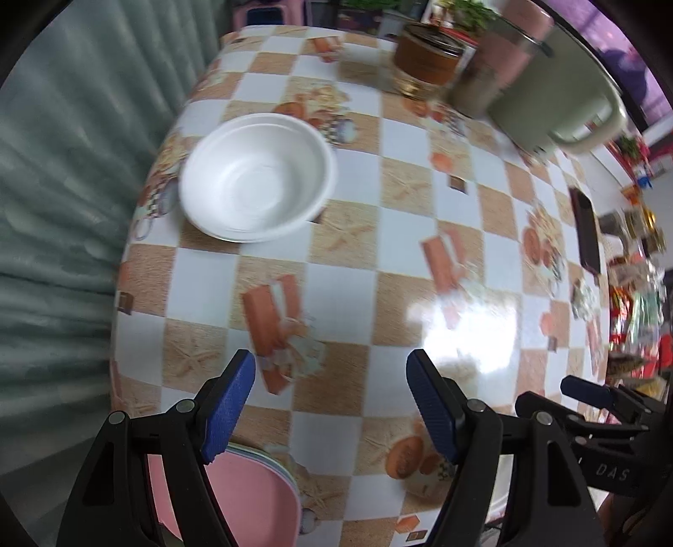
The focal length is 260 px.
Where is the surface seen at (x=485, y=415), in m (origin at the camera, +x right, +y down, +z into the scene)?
(0.048, 0.041, 0.064)

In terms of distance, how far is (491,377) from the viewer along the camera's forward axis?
8.64 inches

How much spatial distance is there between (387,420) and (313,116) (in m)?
0.305

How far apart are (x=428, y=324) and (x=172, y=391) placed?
0.232m

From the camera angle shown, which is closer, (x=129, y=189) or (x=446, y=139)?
(x=446, y=139)

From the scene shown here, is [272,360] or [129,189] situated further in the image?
[129,189]

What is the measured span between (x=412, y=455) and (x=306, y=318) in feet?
0.535

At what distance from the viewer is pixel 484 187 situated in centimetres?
25.5

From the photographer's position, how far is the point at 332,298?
0.214 m

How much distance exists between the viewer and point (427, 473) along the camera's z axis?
19.4 cm

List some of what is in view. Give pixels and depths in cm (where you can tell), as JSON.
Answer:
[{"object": "table", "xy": [421, 235], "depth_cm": 23.4}, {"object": "brown jar", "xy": [427, 55]}, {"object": "pale green pot", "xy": [555, 97]}, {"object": "white bowl", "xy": [257, 176], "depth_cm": 21.2}, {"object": "dark phone", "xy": [586, 227]}]

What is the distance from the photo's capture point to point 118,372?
169mm

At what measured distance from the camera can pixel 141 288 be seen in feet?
0.604

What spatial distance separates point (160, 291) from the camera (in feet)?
0.614

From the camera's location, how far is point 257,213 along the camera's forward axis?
209 mm

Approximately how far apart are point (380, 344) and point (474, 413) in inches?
5.76

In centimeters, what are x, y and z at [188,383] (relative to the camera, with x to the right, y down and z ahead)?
(-11.9, 8.1, 18.1)

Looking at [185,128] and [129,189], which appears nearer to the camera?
[185,128]
